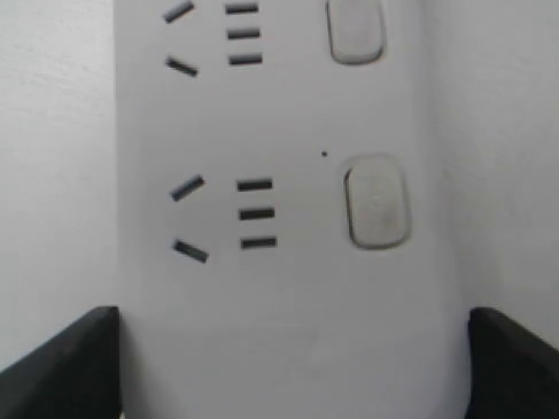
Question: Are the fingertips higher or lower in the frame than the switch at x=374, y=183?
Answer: lower

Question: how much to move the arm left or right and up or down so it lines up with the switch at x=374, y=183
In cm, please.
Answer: 1.5 right, 4.0 up

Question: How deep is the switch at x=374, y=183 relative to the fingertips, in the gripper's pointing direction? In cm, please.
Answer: 0.7

